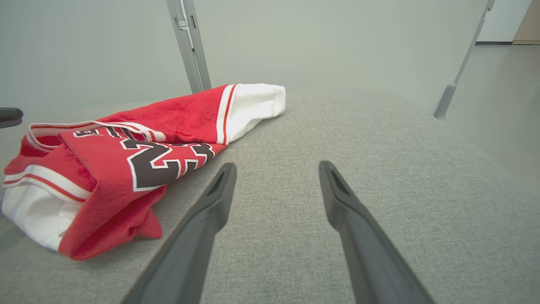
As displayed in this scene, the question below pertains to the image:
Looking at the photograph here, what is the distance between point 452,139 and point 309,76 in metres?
0.55

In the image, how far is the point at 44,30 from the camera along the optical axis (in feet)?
2.00

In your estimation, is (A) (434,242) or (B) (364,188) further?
(B) (364,188)

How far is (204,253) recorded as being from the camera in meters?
0.07

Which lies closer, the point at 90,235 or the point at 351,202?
the point at 351,202

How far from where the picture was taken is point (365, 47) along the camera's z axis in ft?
2.34

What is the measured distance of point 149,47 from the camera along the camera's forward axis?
668 mm

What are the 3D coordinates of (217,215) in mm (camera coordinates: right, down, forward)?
(-21, 26, 84)

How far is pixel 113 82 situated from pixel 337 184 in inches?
35.40

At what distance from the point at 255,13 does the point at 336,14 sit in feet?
0.84

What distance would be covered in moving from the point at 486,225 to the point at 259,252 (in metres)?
0.22

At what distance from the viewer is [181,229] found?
0.07 metres

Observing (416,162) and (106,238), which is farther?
(416,162)

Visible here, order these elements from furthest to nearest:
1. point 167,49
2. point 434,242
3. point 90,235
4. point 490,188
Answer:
point 167,49
point 490,188
point 434,242
point 90,235

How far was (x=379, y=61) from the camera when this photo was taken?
29.26 inches

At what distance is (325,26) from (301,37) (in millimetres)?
83

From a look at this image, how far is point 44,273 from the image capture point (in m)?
0.17

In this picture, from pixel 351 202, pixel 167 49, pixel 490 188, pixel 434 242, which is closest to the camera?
pixel 351 202

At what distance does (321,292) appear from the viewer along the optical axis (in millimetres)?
157

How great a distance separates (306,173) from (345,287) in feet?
0.39

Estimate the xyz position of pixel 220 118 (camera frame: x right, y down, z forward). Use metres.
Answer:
(-0.068, -0.047, 0.292)

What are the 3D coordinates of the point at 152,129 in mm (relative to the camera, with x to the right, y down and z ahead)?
(-134, -25, 237)

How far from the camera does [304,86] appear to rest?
2.577ft
